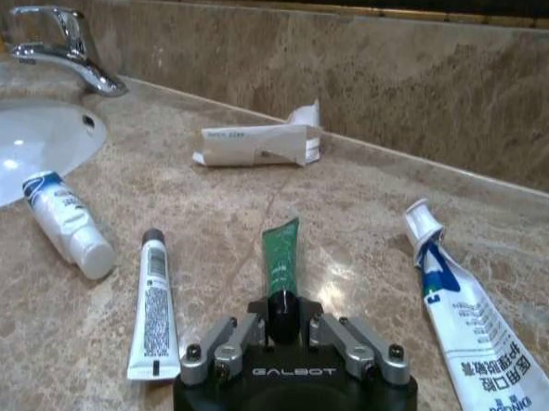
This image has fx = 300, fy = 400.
How far is the green packet @ x=281, y=256 from where the picture was taken? Reply in plain English. From the lens, the green packet @ x=281, y=256 is about 241 mm away.
How far back from the lens is pixel x=42, y=239? Reply in plain English. The camera sees pixel x=42, y=239 at a depth of 304 mm.
What is the true 3D distance from pixel x=121, y=372 to pixel x=152, y=310? Reply in plain English. Pixel x=121, y=372 and pixel x=152, y=310 are 37 mm apart.
Checking: how far is pixel x=278, y=10 from my camera right now? Reply in plain English. The z-distance from the camera to pixel x=278, y=10 is 414 mm.
How far is pixel x=42, y=239 from the green packet @ x=281, y=256? Reply in plain English. Straight-line distance, pixel x=42, y=239 to the green packet @ x=281, y=256: 254 mm.
In this picture, how far from the camera is pixel x=152, y=310? Reply in plain English. Looking through the camera, pixel x=152, y=310 is about 220 mm away.
